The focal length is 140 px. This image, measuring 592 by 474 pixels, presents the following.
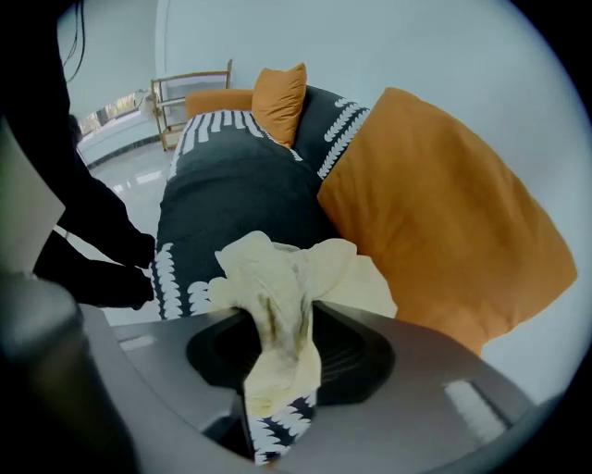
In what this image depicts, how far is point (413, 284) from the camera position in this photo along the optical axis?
7.48 inches

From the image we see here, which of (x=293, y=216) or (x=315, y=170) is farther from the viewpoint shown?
(x=315, y=170)

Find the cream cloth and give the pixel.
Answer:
(277, 278)

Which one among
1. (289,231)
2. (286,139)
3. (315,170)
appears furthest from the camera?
(286,139)

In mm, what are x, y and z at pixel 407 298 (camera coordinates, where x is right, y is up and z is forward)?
(197, -112, 196)

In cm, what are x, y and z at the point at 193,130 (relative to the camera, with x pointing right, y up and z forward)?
(-58.6, 60.0, 58.2)

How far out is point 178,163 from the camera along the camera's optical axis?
16.67 inches

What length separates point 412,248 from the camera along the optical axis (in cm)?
19.4

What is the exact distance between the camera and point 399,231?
0.21 m

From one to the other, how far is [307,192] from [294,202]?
7.4 centimetres

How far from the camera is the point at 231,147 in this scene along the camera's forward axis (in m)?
0.52

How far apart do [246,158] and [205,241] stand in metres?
0.37

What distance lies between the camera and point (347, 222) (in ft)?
1.09

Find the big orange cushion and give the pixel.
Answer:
[443, 213]

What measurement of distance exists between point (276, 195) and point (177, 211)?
0.951 ft

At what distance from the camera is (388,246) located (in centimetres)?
23.3

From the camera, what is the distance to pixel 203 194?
0.36 metres

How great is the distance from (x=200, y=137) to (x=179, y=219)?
54.5 centimetres

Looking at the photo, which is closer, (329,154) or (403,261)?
(403,261)
